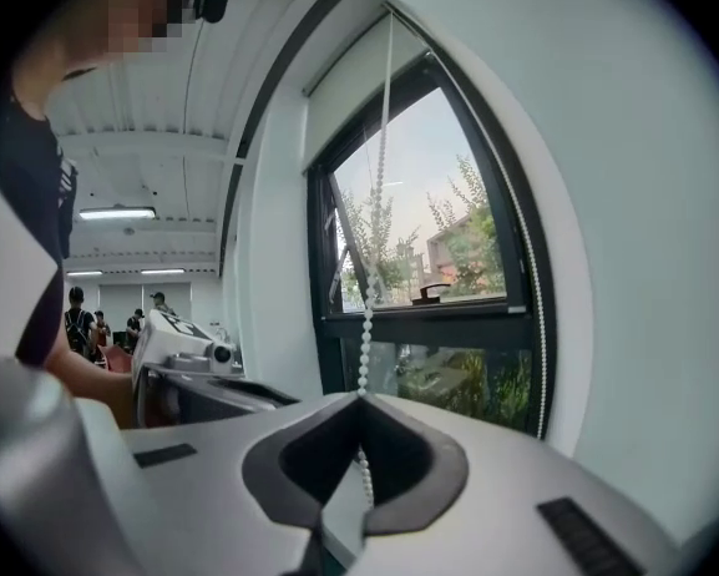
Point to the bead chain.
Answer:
(368,336)

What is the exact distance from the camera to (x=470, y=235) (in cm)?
50.8

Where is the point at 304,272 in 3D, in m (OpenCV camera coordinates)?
(-0.239, -0.069, 0.805)

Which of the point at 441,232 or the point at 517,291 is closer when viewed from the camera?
the point at 517,291

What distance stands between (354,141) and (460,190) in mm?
525

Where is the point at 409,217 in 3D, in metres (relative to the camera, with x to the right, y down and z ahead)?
(0.178, -0.255, 0.646)

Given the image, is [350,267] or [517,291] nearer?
[517,291]

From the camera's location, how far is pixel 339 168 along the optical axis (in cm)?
88.3

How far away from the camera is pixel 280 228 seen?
0.766 meters

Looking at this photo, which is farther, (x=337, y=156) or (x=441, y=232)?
(x=337, y=156)

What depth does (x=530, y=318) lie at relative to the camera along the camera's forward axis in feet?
0.875

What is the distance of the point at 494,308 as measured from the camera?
1.026ft

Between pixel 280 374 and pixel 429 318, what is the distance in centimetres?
60.8

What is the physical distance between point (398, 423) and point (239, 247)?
174.7cm

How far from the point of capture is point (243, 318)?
1.330 m

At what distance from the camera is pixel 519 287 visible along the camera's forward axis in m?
0.275

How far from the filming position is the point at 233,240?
2898mm

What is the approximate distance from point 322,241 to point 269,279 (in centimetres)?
28.4
